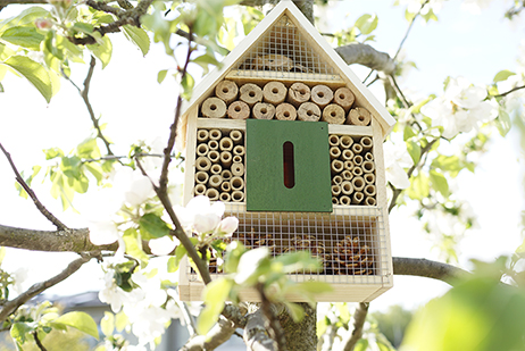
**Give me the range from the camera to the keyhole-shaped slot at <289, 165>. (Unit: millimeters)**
903

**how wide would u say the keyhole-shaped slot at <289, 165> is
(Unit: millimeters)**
12

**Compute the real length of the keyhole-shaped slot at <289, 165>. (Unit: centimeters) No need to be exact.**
6

